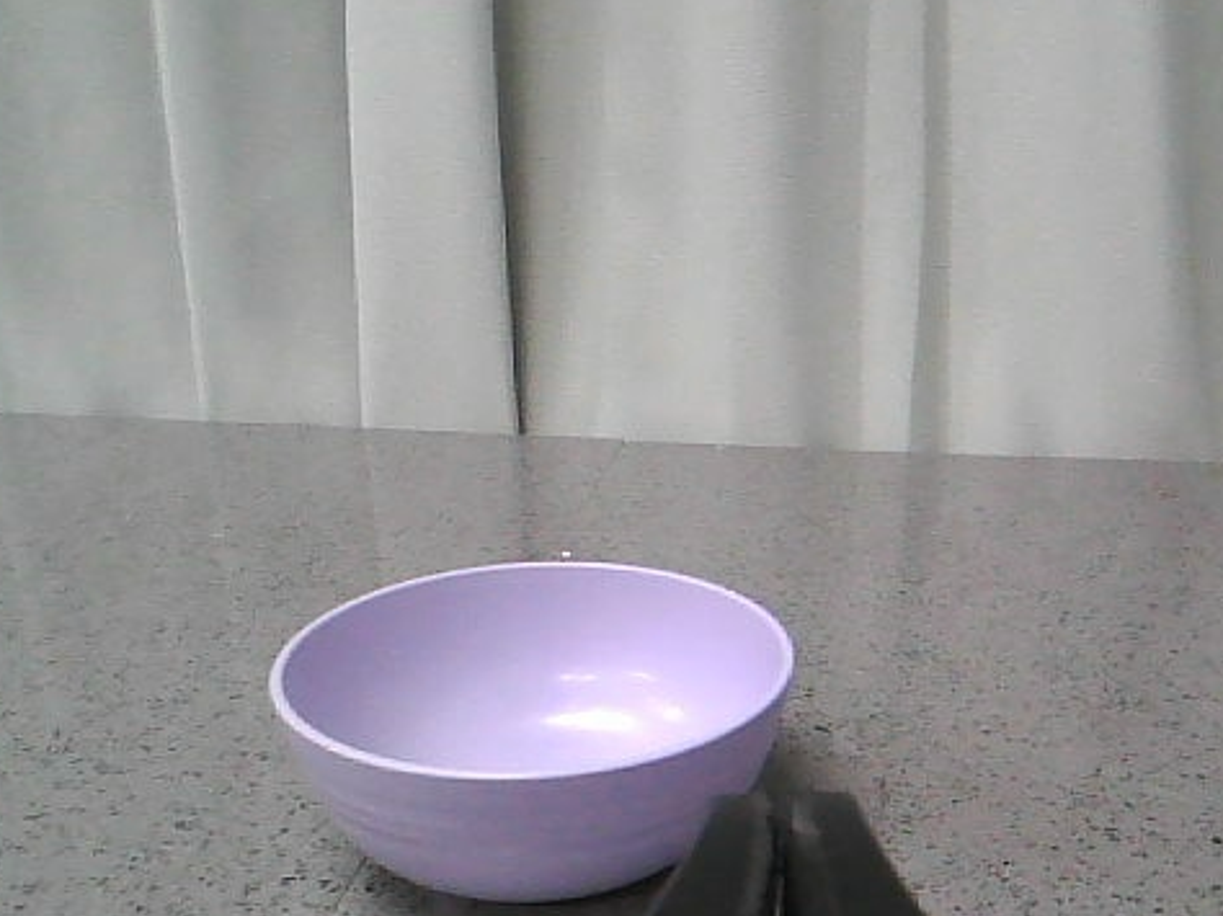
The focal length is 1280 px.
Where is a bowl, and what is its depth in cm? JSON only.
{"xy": [525, 731], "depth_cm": 38.1}
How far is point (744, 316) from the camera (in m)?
0.752
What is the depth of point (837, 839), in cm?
10.5
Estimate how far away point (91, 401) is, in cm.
78.1
